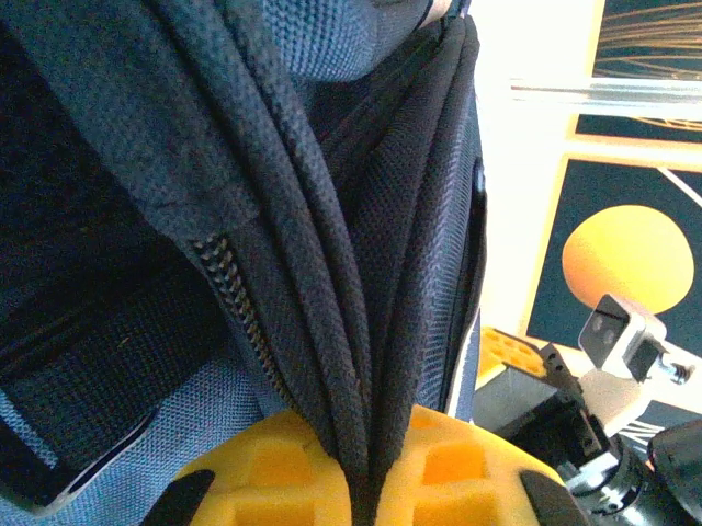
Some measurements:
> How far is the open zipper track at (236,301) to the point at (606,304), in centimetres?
28.3cm.
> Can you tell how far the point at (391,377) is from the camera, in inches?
3.0in.
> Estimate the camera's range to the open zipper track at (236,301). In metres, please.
0.073m.
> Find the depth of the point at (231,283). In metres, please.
0.071m.
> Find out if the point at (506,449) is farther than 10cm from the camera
No.
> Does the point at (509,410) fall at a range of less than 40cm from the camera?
Yes.
